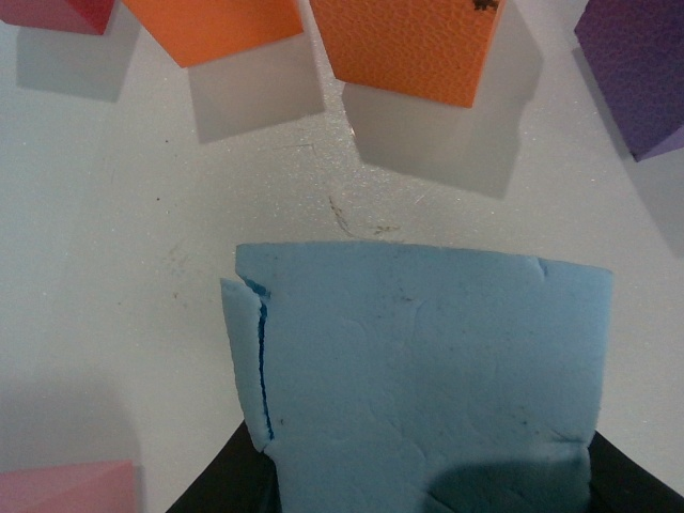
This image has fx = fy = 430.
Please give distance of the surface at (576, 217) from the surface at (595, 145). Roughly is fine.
Measured point to point, the surface at (576, 217) and the surface at (595, 145) are 1 inch apart.
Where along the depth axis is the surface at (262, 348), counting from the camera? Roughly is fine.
Looking through the camera, the surface at (262, 348) is about 3 inches away.
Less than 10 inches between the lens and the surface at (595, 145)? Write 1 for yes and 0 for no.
1
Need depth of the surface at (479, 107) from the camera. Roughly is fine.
The surface at (479, 107) has a depth from the camera of 7 inches.
